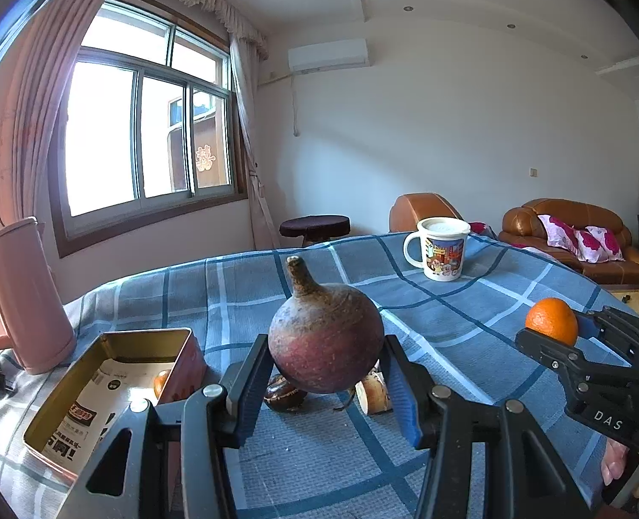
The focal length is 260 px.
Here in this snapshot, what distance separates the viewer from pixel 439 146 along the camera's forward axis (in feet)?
7.20

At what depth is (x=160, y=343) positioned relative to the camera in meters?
0.25

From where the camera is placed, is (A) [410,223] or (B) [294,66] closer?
(A) [410,223]

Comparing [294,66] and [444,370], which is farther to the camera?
[294,66]

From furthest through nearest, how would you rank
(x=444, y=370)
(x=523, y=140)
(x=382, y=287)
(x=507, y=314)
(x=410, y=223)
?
(x=523, y=140) > (x=410, y=223) > (x=382, y=287) > (x=507, y=314) > (x=444, y=370)

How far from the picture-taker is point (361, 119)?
2.29m

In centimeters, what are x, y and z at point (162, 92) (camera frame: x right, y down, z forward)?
(-109.9, -118.3, 130.0)

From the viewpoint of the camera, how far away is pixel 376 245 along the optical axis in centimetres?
50.6

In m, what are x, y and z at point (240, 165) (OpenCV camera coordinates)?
(-0.750, -0.900, 2.304)

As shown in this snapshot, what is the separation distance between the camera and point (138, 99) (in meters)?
1.06

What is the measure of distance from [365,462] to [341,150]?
260.3cm

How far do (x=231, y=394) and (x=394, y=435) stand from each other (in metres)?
0.15

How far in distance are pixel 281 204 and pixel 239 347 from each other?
8.351 feet

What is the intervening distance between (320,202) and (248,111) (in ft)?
3.87

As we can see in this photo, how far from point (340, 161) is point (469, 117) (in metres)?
1.43

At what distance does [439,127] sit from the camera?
2.13 metres

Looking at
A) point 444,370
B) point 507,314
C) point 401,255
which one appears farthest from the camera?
point 401,255

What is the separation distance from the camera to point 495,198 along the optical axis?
86.80 inches

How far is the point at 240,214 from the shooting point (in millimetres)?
2312

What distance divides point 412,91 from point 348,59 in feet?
2.29

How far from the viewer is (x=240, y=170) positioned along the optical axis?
231.4 centimetres

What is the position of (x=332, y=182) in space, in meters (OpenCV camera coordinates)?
(0.128, -0.774, 2.554)

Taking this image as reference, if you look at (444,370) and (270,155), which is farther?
(270,155)
